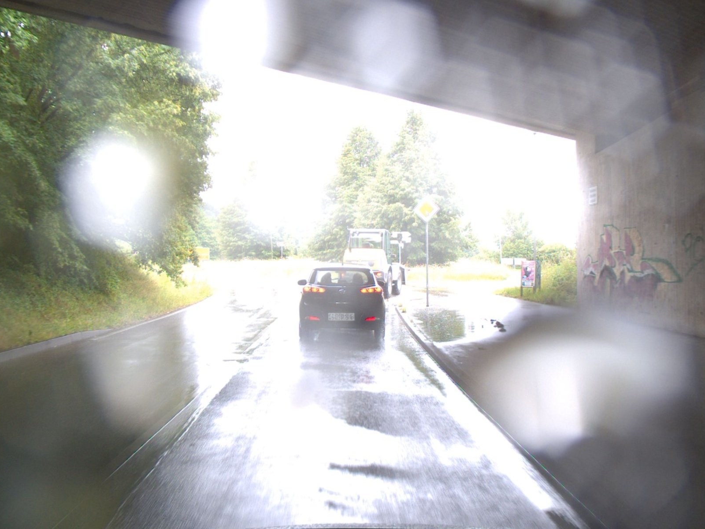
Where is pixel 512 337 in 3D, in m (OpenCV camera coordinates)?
(2.91, 1.27, 12.96)

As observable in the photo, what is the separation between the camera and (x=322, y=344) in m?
13.2

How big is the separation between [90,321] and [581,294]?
12.4 metres

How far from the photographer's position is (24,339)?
1204 cm

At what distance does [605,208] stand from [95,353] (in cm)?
1187

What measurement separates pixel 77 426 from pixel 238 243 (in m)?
70.3

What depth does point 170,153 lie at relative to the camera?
17925 millimetres

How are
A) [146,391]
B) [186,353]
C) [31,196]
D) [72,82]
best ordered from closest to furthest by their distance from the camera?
[146,391]
[186,353]
[72,82]
[31,196]

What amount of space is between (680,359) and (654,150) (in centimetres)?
594

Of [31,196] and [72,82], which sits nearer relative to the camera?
[72,82]

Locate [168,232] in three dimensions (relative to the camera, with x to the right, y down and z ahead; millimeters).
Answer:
(-5357, -888, 20730)

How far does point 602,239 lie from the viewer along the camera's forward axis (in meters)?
17.2

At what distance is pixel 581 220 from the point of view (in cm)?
1856

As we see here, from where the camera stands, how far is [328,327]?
526 inches

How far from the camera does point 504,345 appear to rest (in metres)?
11.9

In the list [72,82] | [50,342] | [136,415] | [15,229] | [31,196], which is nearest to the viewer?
[136,415]

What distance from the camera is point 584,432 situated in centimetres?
596

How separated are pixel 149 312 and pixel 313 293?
7155 mm

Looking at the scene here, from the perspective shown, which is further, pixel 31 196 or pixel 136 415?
pixel 31 196

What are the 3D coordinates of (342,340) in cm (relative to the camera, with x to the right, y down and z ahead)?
(-19, 136, 1344)

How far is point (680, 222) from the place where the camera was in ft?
43.9

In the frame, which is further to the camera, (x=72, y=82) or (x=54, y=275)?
(x=54, y=275)

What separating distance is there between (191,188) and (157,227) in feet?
5.56
